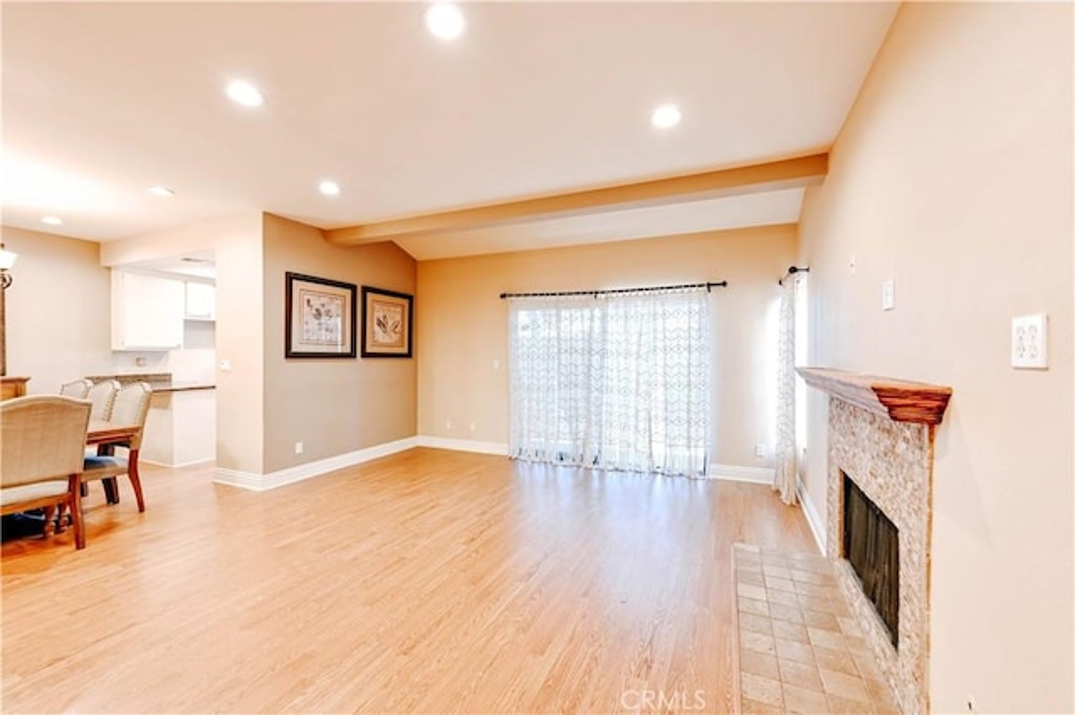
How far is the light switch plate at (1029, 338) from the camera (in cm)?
92.9
